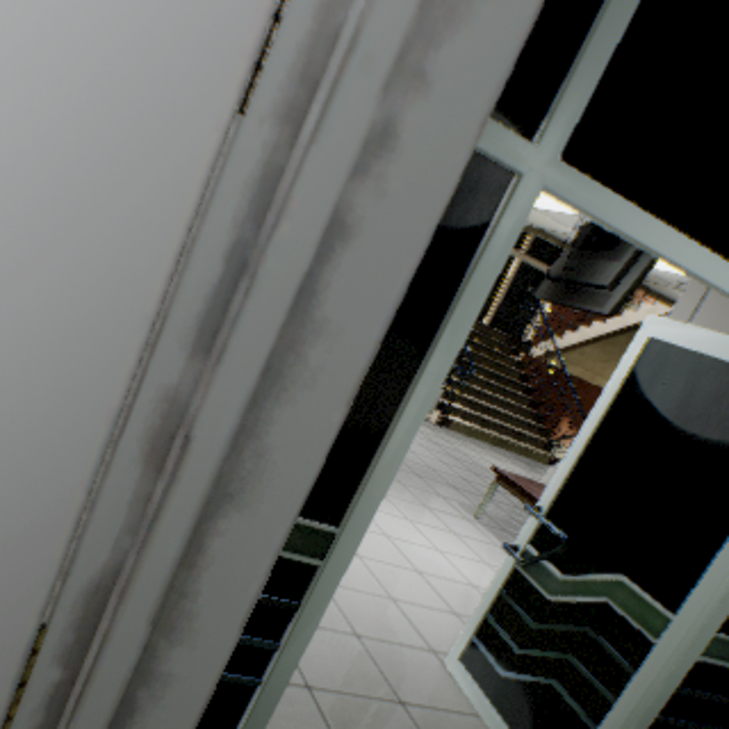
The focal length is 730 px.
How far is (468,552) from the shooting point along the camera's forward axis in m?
5.97

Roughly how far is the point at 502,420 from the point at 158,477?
42.3 ft

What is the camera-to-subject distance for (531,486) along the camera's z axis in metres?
7.06

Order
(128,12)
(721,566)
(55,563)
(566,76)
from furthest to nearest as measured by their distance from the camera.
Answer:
(721,566)
(566,76)
(55,563)
(128,12)

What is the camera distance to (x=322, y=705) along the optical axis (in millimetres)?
2868

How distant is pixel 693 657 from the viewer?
2843mm

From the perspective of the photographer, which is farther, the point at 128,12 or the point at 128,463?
the point at 128,463

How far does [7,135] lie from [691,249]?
198cm

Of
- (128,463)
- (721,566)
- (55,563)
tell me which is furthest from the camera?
(721,566)

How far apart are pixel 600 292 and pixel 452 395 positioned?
7.21 meters

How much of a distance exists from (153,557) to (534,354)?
15.5 m

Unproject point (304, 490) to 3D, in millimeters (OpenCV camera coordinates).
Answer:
(-77, 159, 886)

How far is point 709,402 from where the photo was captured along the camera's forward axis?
3.13 m

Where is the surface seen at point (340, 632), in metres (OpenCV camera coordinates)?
(-0.12, 1.37, 3.57)

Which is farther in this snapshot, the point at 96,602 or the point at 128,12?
the point at 96,602

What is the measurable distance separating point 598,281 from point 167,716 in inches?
206

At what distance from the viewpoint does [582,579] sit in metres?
3.25

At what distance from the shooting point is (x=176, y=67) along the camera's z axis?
2.14ft

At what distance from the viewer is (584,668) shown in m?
3.05

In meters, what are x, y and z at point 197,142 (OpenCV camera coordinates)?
(-0.15, -0.19, 0.67)

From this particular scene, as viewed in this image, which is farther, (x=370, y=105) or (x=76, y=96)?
(x=370, y=105)

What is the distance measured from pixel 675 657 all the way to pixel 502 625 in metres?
0.94

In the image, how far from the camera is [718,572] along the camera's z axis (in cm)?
276
